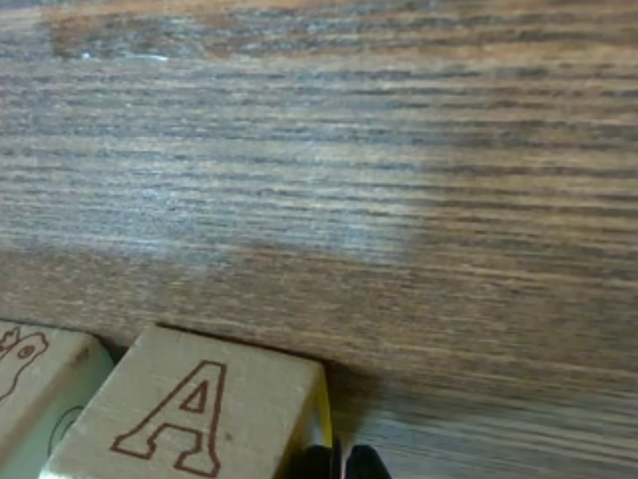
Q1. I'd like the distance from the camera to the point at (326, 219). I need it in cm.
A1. 8.0 centimetres

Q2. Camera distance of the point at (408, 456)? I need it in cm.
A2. 10.5 centimetres

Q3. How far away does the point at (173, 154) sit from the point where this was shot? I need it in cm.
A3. 8.2 centimetres

